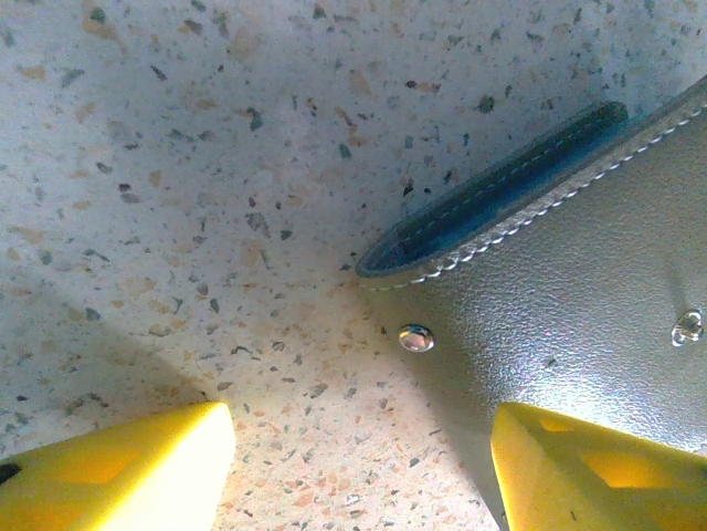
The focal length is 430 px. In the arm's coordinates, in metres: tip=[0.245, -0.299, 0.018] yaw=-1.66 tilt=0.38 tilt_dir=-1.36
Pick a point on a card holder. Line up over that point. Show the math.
Card holder: at (574, 277)
Spot straight below the gripper: (345, 398)
Offset right in the image ≈ 0.041 m
Offset up in the image ≈ 0.032 m
Image right, in the arm's axes = (cos(yaw), sin(yaw)) = (cos(-1.66), sin(-1.66)) = (-0.089, -0.996)
Image up, in the arm's axes = (-sin(yaw), cos(yaw)) = (0.996, -0.089)
Move = offset right × image right + offset up × image up = 0.041 × (-0.089, -0.996) + 0.032 × (0.996, -0.089) = (0.028, -0.044) m
Goal = tip + move = (0.245, -0.299) + (0.028, -0.044) = (0.273, -0.343) m
Length of the move = √(0.028² + (-0.044)²) = 0.052 m
Lined up to begin with (within 0.02 m)? 0.052 ≥ 0.02, so no
